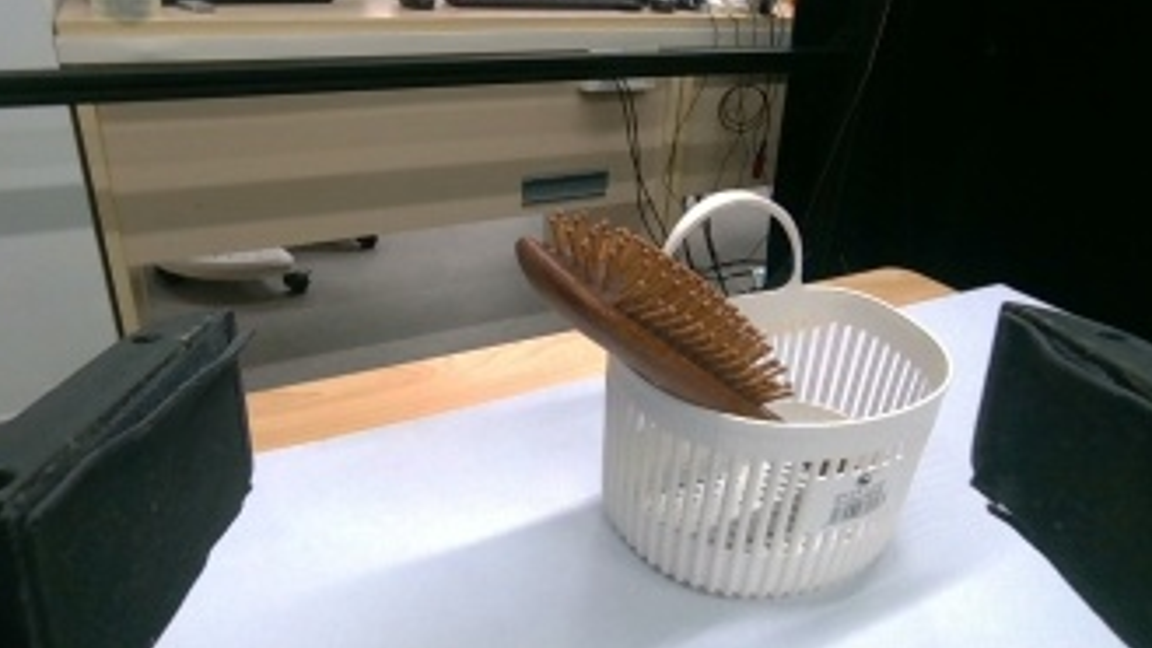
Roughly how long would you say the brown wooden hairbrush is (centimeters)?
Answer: About 10.9 centimeters, I think.
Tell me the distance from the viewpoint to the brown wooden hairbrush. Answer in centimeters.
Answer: Roughly 27.4 centimeters.
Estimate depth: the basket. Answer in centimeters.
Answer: Around 31.1 centimeters.
